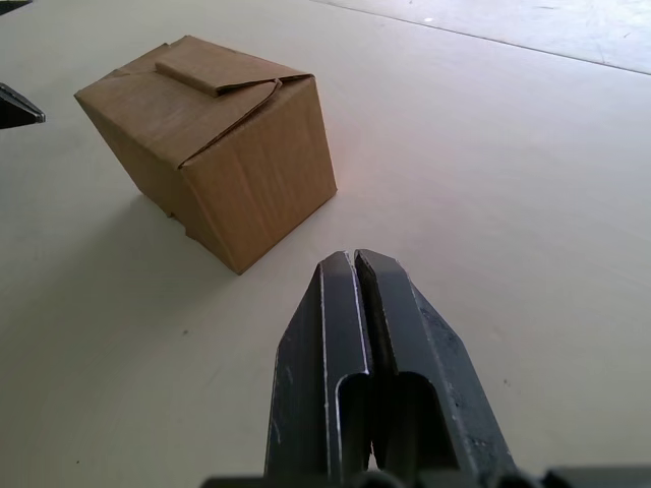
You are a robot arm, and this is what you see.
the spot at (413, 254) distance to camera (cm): 16.9
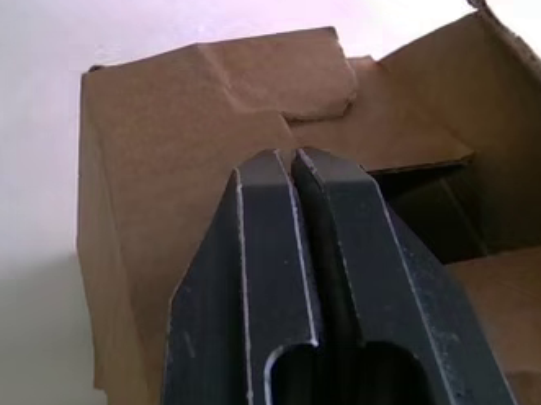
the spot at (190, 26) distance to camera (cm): 21.8
